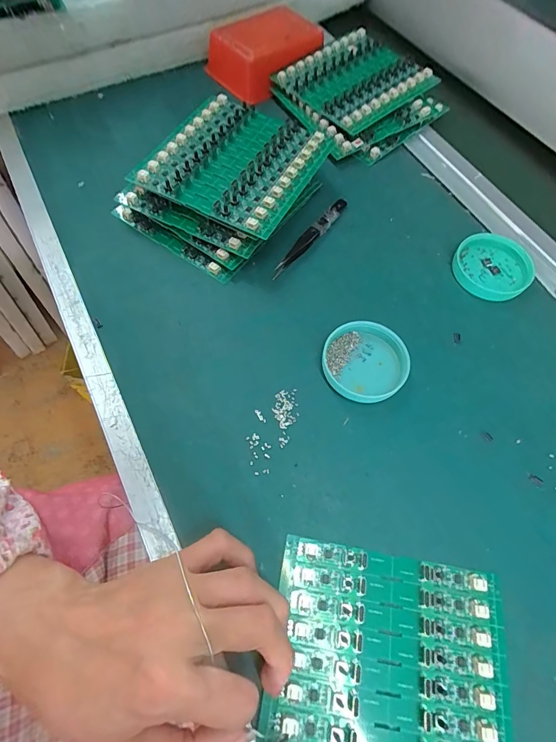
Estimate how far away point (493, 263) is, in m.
0.338
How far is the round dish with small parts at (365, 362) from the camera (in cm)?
29.7
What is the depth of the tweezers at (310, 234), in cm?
35.7
